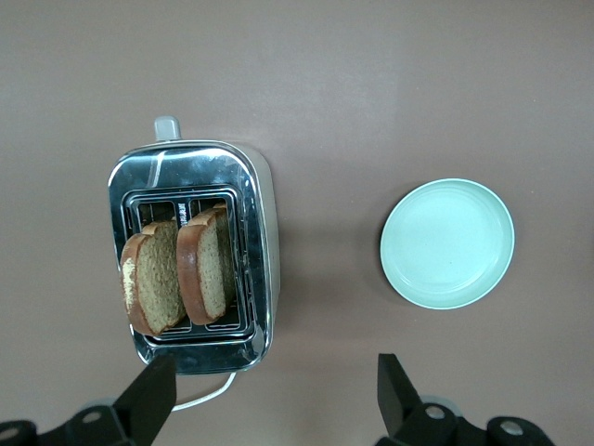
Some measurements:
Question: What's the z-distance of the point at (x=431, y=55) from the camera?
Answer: 495 mm

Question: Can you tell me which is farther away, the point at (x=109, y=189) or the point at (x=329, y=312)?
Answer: The point at (x=329, y=312)

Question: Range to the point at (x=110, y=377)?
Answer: 593 mm

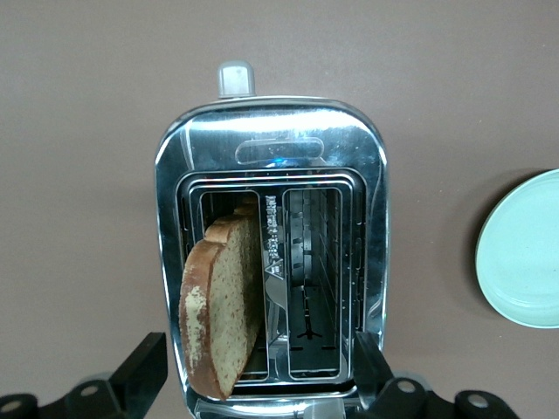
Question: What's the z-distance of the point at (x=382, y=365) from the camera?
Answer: 120 mm

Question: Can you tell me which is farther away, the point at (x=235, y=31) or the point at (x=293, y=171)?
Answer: The point at (x=235, y=31)

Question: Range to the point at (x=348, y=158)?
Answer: 205 mm

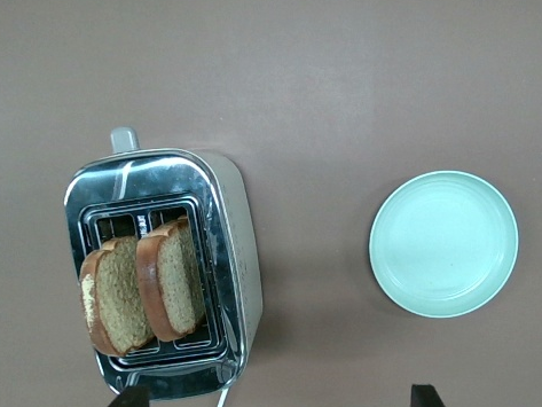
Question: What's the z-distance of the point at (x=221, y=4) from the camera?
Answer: 584 mm

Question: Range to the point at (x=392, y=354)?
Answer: 610 mm

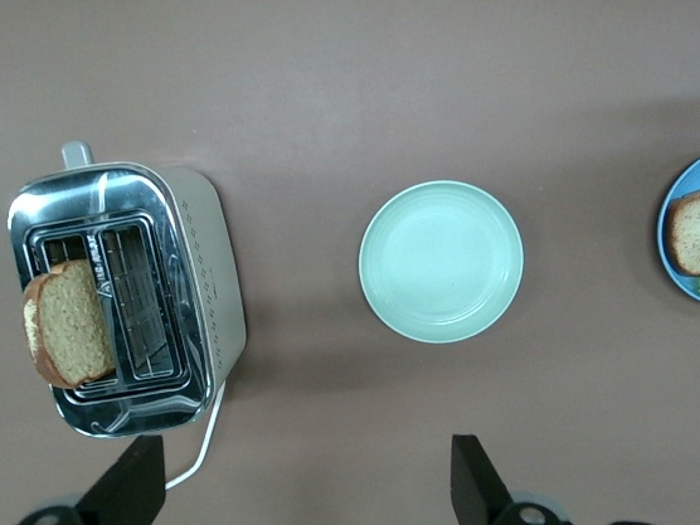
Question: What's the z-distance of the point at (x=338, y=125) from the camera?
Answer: 584 mm

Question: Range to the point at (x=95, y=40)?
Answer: 563 mm

